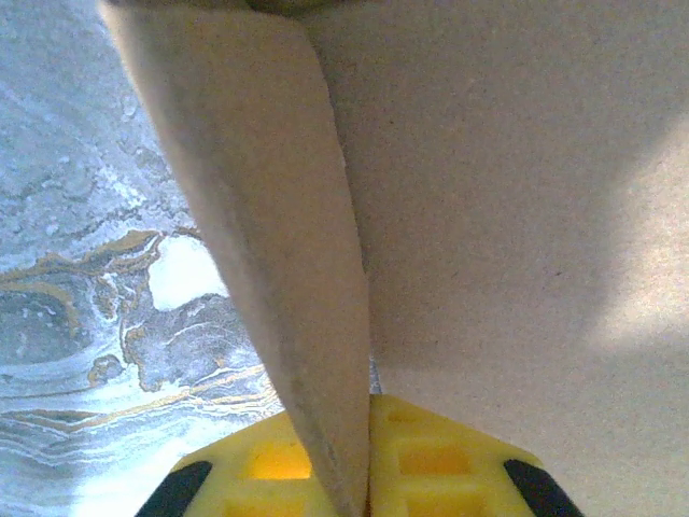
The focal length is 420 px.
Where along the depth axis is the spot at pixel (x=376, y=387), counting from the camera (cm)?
11.3 centimetres
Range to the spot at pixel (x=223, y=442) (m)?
0.069 metres
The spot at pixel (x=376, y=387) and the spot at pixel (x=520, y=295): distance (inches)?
1.7 inches
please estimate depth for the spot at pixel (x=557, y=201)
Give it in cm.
9.7 centimetres
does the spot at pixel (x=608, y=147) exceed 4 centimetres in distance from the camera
yes
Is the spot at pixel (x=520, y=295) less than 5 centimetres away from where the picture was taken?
no
